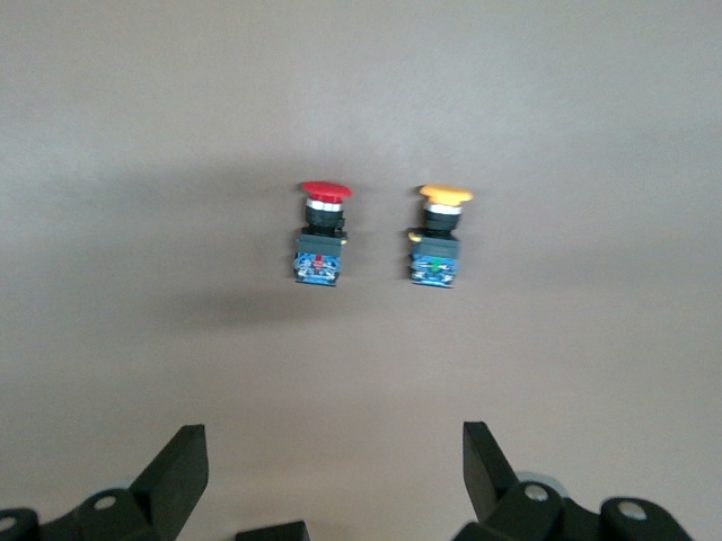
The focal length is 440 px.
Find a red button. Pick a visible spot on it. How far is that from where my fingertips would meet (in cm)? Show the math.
Where the fingertips would meet: at (334, 431), depth ≈ 16.4 cm
Red button: at (327, 192), depth ≈ 32.1 cm
Ahead = object depth - fingertip depth = 32.1 - 16.4 = 15.7 cm
Right of the fingertips ≈ -1.6 cm
Down from the fingertips ≈ -11.9 cm
Straight-line distance = √(ahead² + right² + down²) = √(15.7² + (-1.6)² + (-11.9)²) = 19.8 cm
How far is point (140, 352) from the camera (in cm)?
37.9
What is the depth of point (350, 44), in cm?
32.4
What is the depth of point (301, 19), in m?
0.318
